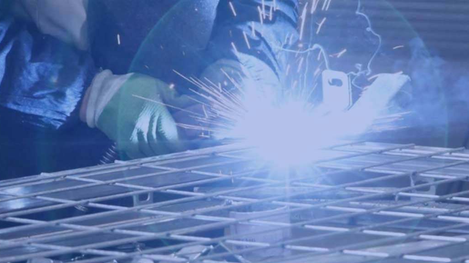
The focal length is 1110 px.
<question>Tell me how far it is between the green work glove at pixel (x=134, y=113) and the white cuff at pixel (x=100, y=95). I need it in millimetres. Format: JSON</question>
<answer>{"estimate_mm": 70}</answer>
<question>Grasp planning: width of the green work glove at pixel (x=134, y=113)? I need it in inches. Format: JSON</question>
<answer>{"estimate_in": 5.0}</answer>
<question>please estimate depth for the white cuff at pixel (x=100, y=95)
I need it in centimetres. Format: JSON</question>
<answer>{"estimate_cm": 179.9}</answer>
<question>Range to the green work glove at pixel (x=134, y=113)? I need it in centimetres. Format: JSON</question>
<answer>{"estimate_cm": 184.5}</answer>
